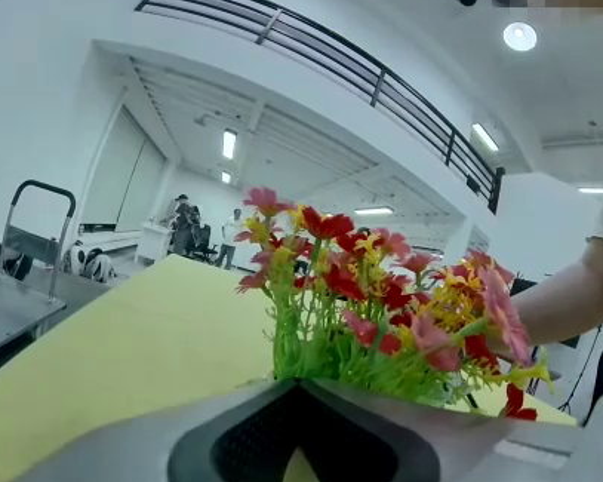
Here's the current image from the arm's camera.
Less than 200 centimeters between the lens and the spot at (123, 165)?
no

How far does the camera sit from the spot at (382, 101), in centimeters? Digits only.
274.1

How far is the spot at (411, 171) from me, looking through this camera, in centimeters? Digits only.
272.9

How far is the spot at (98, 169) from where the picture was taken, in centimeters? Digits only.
278.5

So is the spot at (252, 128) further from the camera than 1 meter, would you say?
yes

